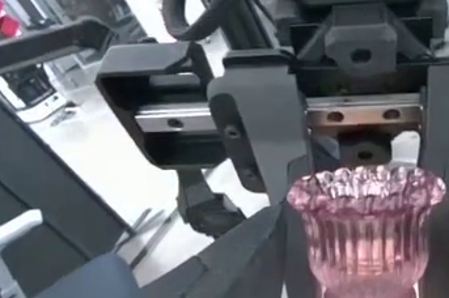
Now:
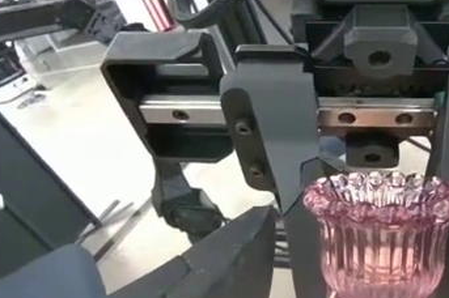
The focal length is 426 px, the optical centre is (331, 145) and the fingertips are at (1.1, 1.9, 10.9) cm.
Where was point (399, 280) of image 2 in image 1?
[382, 270]
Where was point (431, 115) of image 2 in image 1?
[417, 110]
